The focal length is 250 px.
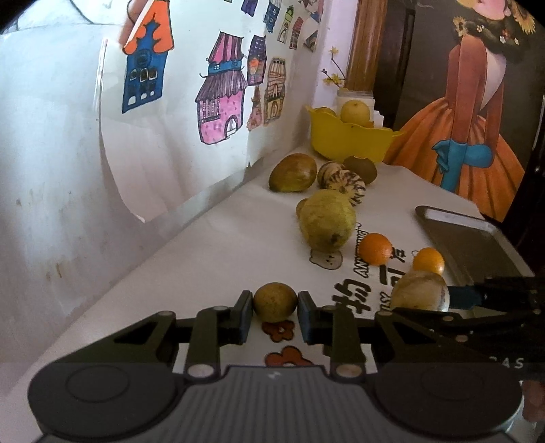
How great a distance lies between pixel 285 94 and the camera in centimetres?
35.5

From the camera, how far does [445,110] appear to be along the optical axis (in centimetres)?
61.8

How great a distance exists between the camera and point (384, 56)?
1.989 feet

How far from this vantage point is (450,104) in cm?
59.9

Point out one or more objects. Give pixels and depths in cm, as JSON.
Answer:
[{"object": "yellow bowl", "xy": [347, 145], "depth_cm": 44.1}, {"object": "pale fruit", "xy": [418, 289], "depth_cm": 15.0}, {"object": "yellow fruit", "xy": [355, 110], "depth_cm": 38.4}, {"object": "brown-green oval fruit", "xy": [293, 173], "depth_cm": 31.6}, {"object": "small round brown-green fruit", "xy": [274, 300], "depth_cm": 14.3}, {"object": "kiwi", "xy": [362, 168], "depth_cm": 39.6}]

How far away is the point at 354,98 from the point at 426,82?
1.500ft

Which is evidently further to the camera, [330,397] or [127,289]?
[127,289]

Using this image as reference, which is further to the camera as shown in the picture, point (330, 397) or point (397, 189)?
point (397, 189)

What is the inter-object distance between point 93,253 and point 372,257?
0.753 ft

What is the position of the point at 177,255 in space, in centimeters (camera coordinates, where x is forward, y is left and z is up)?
(19.6, 7.8, -1.6)

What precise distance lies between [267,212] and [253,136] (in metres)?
0.099

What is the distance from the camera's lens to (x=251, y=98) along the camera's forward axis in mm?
257

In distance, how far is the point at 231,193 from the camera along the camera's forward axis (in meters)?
0.309

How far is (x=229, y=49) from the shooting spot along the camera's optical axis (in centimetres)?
18.4

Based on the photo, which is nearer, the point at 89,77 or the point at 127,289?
the point at 89,77

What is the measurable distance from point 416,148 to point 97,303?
0.912 metres

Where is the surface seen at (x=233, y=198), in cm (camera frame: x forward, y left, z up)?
(29.5, 4.8, 4.4)

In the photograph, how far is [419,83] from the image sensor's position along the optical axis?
1.994 ft
